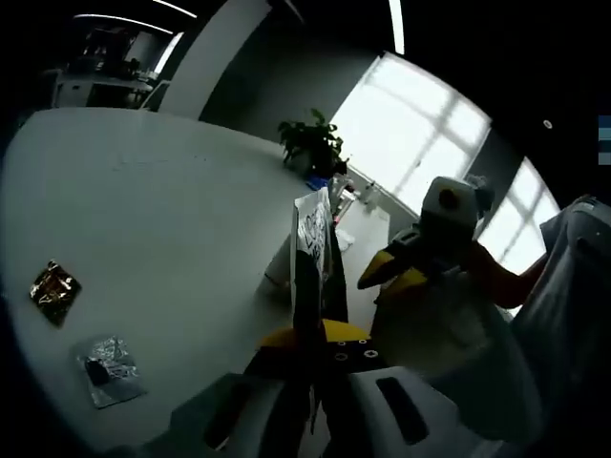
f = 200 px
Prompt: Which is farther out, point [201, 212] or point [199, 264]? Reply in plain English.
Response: Point [201, 212].

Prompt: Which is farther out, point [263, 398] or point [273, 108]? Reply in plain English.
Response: Point [273, 108].

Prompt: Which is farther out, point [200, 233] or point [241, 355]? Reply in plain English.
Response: Point [200, 233].

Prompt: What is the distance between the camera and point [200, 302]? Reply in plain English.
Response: Estimated at 19.5cm.

